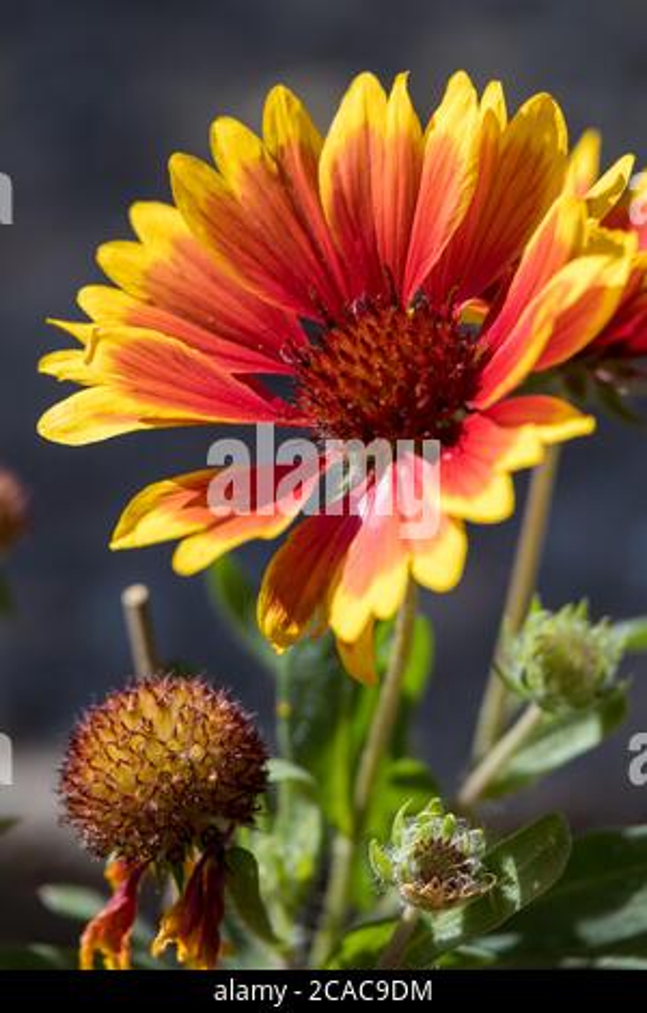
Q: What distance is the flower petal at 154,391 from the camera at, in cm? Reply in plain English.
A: The z-distance from the camera to the flower petal at 154,391 is 36.3 centimetres.
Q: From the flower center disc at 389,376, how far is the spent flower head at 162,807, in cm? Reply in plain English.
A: The segment joining the flower center disc at 389,376 and the spent flower head at 162,807 has a length of 6.9 centimetres.
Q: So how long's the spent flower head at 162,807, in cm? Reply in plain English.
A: The estimated length of the spent flower head at 162,807 is 3.5 centimetres.
